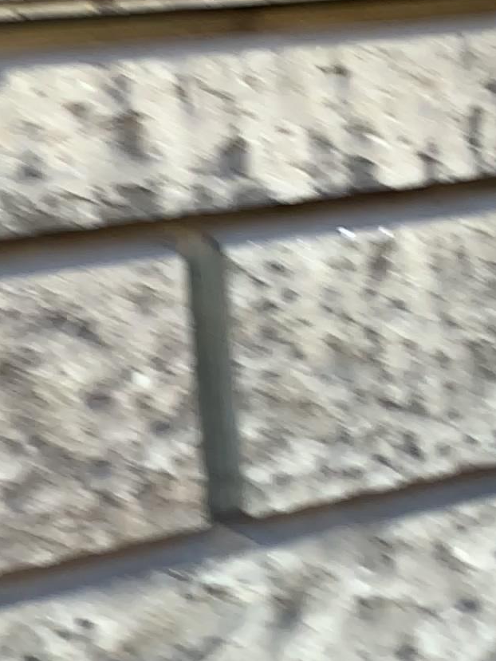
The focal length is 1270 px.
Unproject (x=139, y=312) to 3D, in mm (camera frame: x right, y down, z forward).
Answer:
(-166, -30, 1985)

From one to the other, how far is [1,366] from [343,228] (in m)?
0.58

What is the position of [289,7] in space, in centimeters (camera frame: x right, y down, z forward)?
(6, -51, 198)

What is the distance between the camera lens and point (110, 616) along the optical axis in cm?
208

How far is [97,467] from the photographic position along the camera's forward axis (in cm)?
201

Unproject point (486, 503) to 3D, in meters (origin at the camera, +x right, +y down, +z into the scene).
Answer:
(0.42, 0.30, 2.23)

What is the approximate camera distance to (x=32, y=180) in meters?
1.89

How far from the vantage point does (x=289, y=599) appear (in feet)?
7.09

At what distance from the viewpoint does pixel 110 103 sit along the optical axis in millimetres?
1898

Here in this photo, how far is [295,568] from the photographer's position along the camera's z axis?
7.08 ft

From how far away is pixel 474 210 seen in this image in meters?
2.16

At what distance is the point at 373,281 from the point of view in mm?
2076

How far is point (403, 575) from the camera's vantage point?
2210 mm
